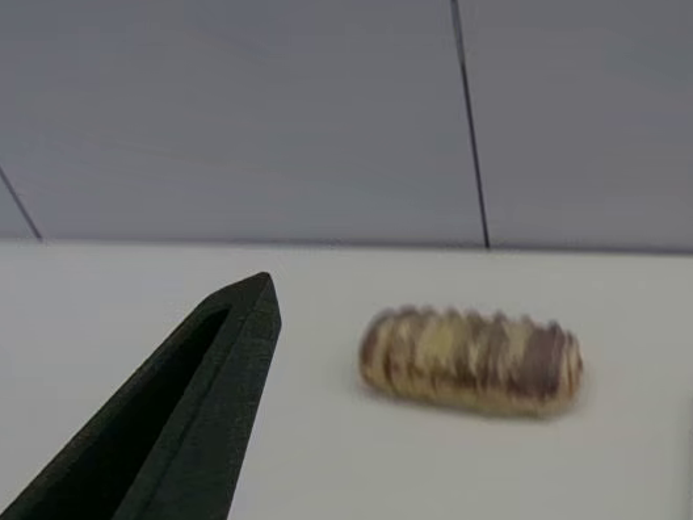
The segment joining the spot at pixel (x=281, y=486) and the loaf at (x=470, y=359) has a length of 15 centimetres.
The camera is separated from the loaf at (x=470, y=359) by 55 centimetres.
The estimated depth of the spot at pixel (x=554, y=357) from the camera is 53 centimetres.
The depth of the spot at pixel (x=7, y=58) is 72 centimetres.
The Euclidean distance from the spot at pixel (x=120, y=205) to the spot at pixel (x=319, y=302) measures 20 centimetres.
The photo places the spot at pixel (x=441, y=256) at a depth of 72 centimetres.
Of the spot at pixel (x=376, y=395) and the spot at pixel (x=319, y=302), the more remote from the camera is the spot at pixel (x=319, y=302).
